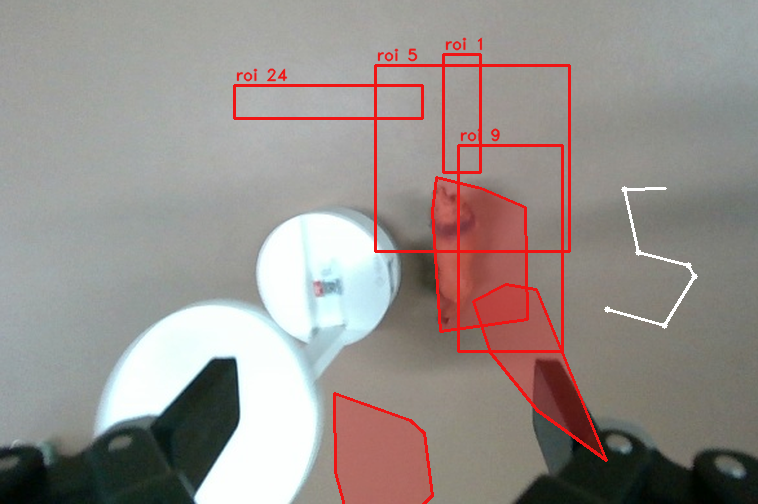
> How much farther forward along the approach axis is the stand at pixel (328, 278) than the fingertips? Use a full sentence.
The approach-axis offset between the TCP and the stand at pixel (328, 278) is 10.2 inches.
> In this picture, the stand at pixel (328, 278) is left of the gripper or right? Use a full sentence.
To bring the tool in line with the stand at pixel (328, 278), nudge it left.
